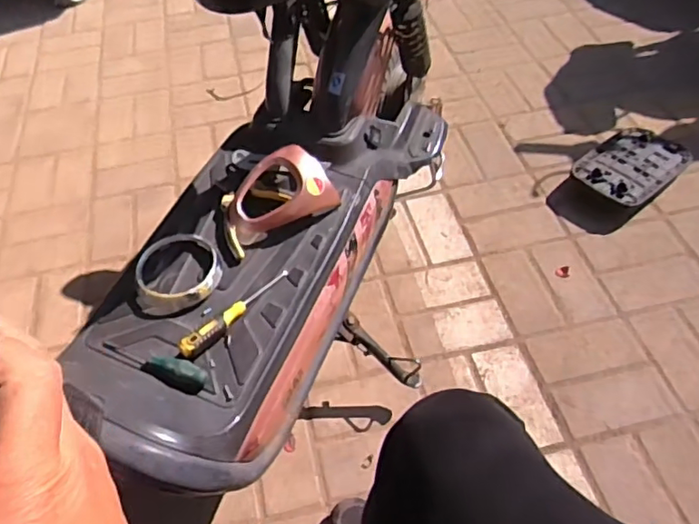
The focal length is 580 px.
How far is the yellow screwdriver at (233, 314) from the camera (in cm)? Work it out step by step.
Edges: (179, 355), (289, 272)
Real size across the line of sight ~ 17.0 cm
Size in pixels = sqrt((289 - 179)**2 + (355 - 272)**2) = 138 px
Distance = focal length * real size / size in pixels = 580 * 17.0 / 138 = 71.4 cm
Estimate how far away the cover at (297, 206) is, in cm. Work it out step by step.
Edges: (228, 216), (327, 174)
Real size across the line of sight ~ 14.7 cm
Size in pixels = sqrt((327 - 228)**2 + (216 - 174)**2) = 108 px
Distance = focal length * real size / size in pixels = 580 * 14.7 / 108 = 78.9 cm
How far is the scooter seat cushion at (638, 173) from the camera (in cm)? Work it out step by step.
Edges: (570, 176), (691, 156)
Real size across the line of sight ~ 26.3 cm
Size in pixels = sqrt((691 - 570)**2 + (176 - 156)**2) = 123 px
Distance = focal length * real size / size in pixels = 580 * 26.3 / 123 = 124.0 cm
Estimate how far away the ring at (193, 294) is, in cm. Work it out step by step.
Edges: (134, 273), (222, 273)
Real size across the line of sight ~ 11.5 cm
Size in pixels = 222 - 134 = 88 px
Distance = focal length * real size / size in pixels = 580 * 11.5 / 88 = 75.8 cm
